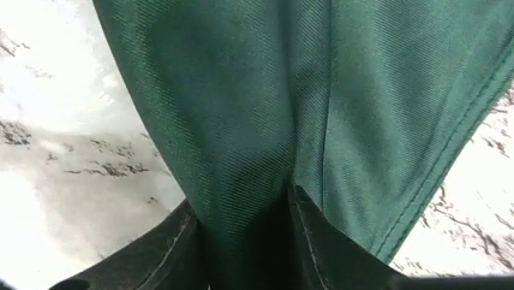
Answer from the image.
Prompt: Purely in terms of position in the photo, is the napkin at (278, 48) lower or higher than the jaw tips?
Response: higher

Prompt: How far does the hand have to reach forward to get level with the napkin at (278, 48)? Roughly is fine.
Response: 2cm

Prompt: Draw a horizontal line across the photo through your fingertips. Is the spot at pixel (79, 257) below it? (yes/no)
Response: yes

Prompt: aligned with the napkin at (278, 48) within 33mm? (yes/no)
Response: no

